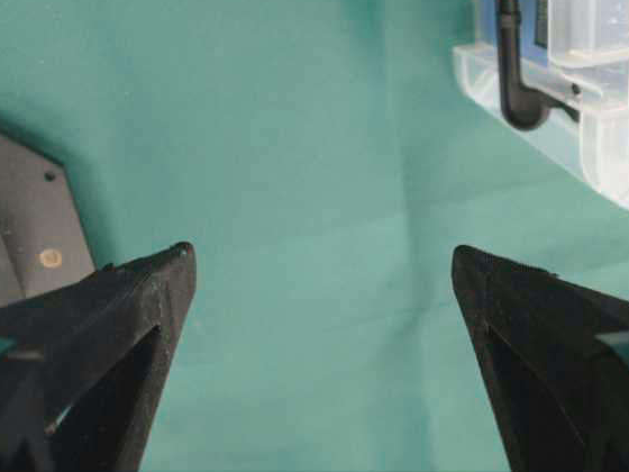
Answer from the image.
Straight-line distance, the surface at <530, 23> to the surface at <301, 381>? Measure in centimeters.
Somewhere around 26.4 centimeters.
Tell me the distance between the surface at <120, 464> and the surface at <204, 188>. Measure in centimeters.
About 28.3 centimeters.
From the viewpoint of this shot, is the surface at <204, 188> under 20 centimeters away? Reply YES or NO.
NO
What's the as-the-crow-flies distance from the surface at <324, 333> to the surface at <304, 303>? Measure in centimeters.
Looks like 2.6 centimeters.
Could you check which is nearer to the camera, the surface at <120, 464> or the surface at <304, 303>?
That's the surface at <120, 464>.
Which one is less deep in the scene, the surface at <324, 333> or the surface at <530, 23>?
The nearer one is the surface at <530, 23>.
